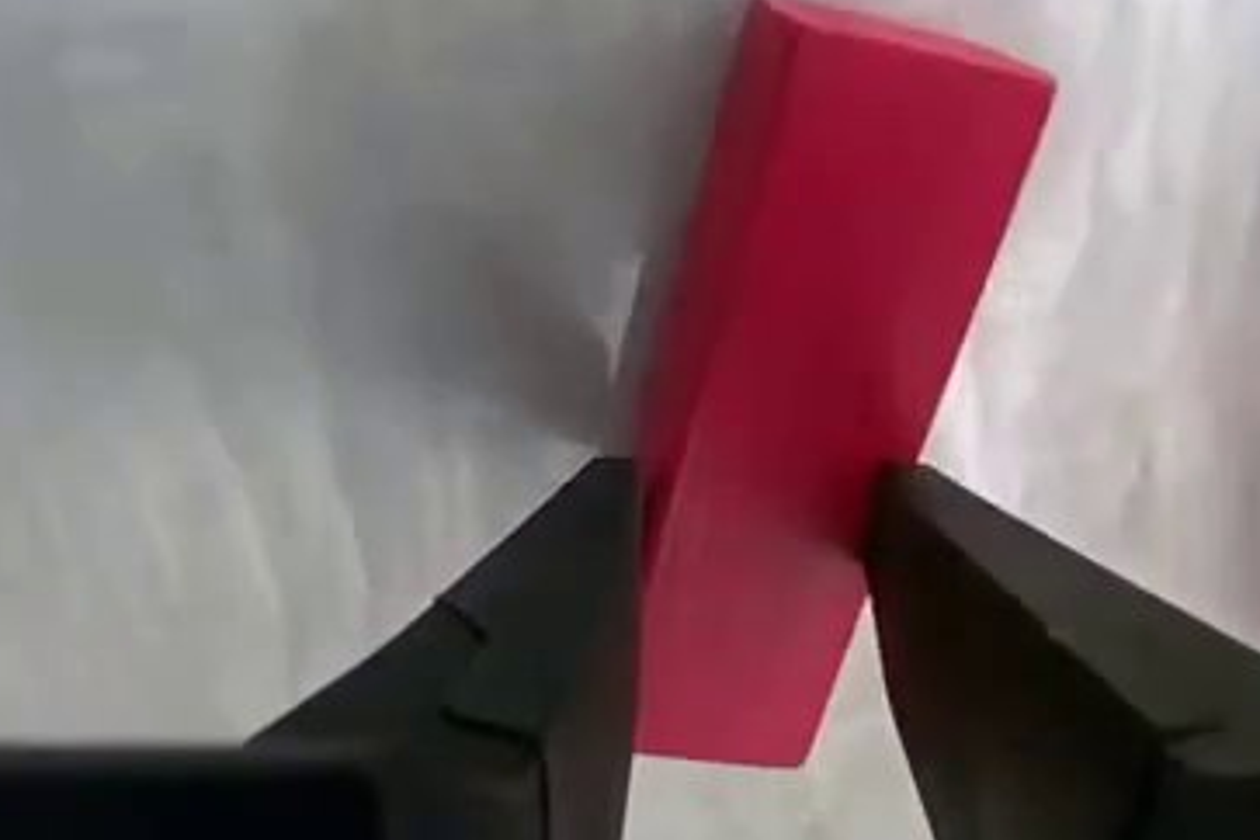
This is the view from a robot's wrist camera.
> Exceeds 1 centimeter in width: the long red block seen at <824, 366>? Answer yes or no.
yes
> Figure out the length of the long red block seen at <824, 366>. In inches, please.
2.8 inches
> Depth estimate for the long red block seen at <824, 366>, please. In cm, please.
9.5 centimeters
